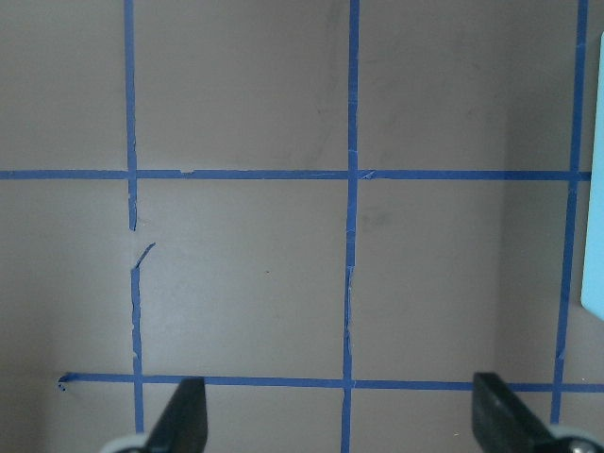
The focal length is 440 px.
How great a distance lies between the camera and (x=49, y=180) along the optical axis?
1.638 feet

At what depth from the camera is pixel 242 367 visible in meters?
0.514

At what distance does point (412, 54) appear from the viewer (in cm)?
46.6

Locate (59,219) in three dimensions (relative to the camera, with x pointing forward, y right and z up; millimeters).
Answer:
(504, -281, 8)

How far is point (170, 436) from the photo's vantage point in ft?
0.364

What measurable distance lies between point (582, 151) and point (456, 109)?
14.4 centimetres

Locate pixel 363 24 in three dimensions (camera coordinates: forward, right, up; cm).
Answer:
(46.5, 6.3, 21.5)

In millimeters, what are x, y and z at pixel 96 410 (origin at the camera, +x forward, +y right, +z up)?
(528, -250, -222)

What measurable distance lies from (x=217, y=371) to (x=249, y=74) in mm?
341

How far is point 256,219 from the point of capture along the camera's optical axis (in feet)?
1.620

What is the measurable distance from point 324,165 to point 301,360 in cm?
22.5

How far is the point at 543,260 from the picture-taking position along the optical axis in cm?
48.5

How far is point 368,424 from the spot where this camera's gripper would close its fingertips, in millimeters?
400

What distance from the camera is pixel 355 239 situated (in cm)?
49.1

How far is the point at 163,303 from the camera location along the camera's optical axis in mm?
509

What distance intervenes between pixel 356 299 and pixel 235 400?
18.7cm

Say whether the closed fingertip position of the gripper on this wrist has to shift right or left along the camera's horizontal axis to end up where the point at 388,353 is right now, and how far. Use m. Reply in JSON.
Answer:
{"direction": "right", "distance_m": 0.085}

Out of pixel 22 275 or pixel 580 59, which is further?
pixel 22 275

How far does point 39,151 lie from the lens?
19.53 inches

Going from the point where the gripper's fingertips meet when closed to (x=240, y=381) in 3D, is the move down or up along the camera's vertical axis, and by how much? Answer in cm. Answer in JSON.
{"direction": "down", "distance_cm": 12.5}

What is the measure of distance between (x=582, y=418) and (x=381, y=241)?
313 mm

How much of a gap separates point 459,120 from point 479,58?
67 mm

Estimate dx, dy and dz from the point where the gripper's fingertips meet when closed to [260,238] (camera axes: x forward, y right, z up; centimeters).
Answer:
(33.6, -6.0, 4.4)

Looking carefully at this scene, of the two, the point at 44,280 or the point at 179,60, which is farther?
the point at 44,280

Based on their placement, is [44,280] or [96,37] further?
[44,280]
